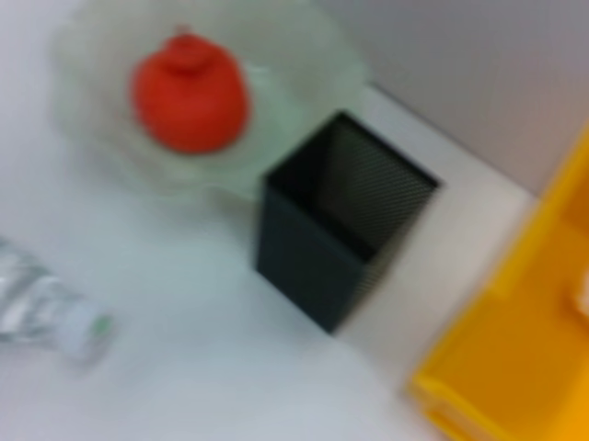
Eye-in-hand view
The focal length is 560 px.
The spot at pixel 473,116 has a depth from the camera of 435 mm.
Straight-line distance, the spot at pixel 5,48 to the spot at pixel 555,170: 437 mm.
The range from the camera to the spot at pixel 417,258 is 407 mm.
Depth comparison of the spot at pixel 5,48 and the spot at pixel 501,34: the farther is the spot at pixel 5,48.
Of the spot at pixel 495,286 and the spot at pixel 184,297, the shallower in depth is the spot at pixel 495,286.
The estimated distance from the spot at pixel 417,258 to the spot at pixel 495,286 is 132 mm.
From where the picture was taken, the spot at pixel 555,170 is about 418 mm away.
